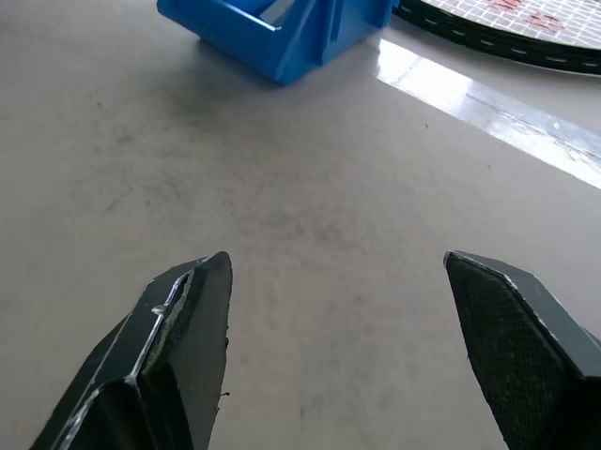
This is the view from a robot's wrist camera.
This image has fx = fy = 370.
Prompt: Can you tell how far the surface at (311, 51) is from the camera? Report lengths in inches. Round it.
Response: 10 in from the camera.

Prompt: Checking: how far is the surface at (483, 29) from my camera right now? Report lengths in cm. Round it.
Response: Around 30 cm.

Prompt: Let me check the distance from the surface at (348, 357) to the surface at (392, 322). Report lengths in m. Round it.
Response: Somewhere around 0.03 m.

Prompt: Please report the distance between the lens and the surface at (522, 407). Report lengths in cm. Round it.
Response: Roughly 7 cm.

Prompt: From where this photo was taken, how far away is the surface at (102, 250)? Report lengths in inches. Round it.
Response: Around 7 in.

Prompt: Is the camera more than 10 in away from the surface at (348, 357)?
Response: no

